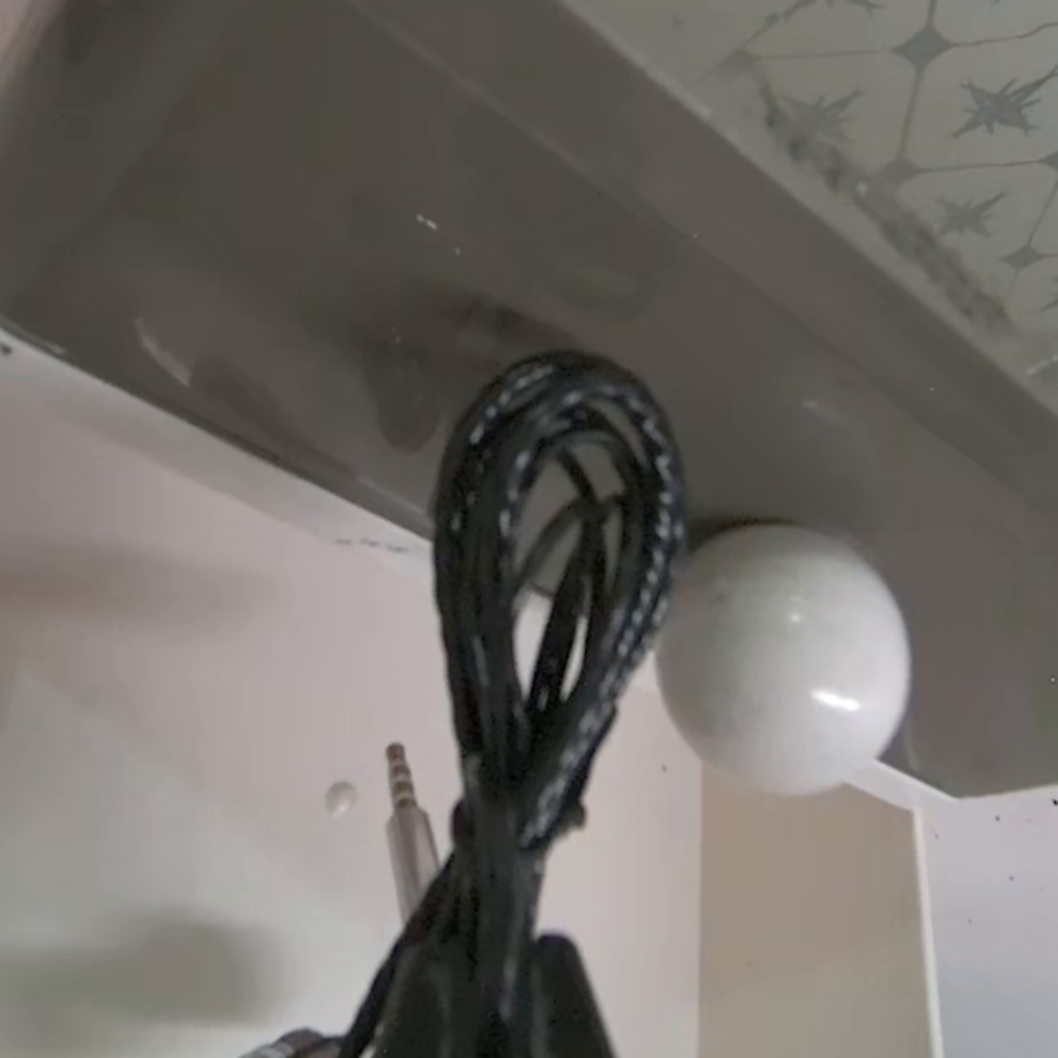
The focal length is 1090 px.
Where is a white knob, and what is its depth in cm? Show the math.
Pixel: (781, 645)
Edge pixels: (752, 782), (821, 535)
Span in the image = √((821 - 752)² + (782 - 535)²) = 256 px
Physical span ≈ 2.7 cm
Distance = focal length × physical span / span in the image = 1090 × 2.7 / 256 = 11.5 cm
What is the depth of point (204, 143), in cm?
9.0
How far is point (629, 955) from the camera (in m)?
0.22
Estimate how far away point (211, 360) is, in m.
0.11
